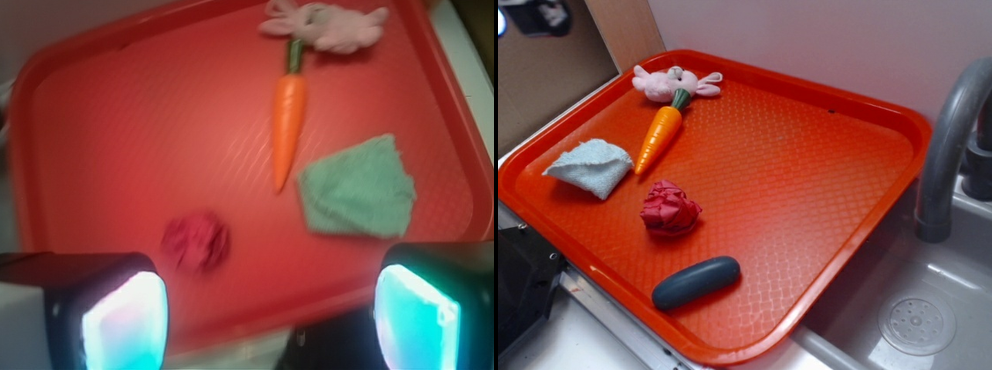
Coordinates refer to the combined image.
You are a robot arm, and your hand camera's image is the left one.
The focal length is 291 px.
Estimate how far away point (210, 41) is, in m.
0.277
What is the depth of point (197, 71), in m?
0.273
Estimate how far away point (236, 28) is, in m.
0.278
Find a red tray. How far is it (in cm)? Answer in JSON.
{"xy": [135, 124], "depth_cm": 26.8}
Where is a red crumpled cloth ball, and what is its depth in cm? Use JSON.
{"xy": [196, 241], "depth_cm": 21.7}
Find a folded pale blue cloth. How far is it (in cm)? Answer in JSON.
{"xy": [358, 187], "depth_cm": 23.4}
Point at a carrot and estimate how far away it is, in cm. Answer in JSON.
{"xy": [289, 117], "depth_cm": 24.3}
